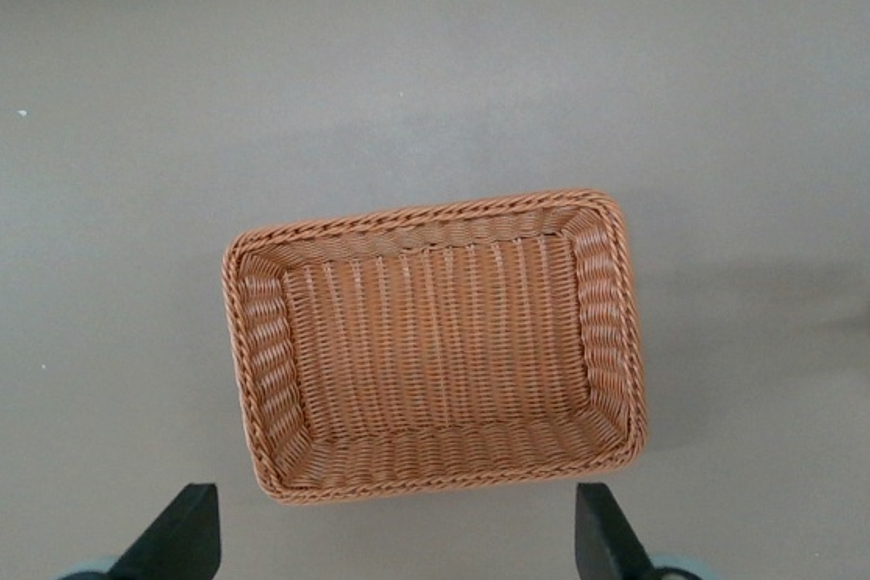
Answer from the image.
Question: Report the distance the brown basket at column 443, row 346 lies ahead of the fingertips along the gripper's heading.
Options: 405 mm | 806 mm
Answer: 405 mm

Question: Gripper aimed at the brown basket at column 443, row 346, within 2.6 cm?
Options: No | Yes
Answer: No

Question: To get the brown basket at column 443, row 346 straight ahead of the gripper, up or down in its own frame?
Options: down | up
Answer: down

